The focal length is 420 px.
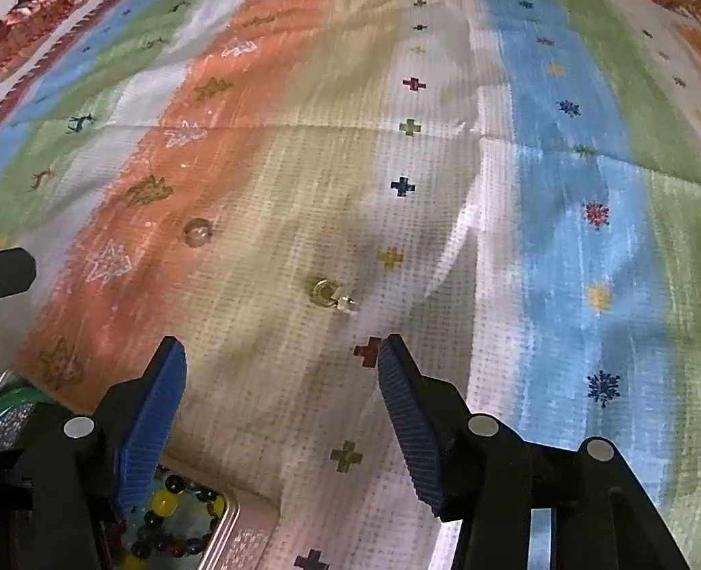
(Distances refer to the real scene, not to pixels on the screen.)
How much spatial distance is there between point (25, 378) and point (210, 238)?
0.15m

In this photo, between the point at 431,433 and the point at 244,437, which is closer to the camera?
the point at 431,433

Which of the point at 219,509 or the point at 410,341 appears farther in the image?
the point at 410,341

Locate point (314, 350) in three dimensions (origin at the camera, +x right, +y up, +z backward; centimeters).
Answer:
(-1.9, -3.5, -22.3)

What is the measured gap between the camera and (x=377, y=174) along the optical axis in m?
0.28

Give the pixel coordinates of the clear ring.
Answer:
(197, 232)

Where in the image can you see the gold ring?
(326, 291)

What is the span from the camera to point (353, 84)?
326 mm

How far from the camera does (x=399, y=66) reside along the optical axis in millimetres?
334

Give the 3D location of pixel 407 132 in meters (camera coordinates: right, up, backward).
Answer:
(0.044, 0.111, -0.292)

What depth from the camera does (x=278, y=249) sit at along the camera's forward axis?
254 millimetres

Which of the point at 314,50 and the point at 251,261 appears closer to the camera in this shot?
the point at 251,261

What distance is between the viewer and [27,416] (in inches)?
6.18

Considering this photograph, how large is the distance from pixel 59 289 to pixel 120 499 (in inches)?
9.81

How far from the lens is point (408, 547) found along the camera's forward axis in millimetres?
162

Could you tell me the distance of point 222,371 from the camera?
217 mm

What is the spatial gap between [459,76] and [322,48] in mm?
140

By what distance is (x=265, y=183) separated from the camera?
0.920ft

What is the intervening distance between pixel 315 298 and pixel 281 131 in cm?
14.8
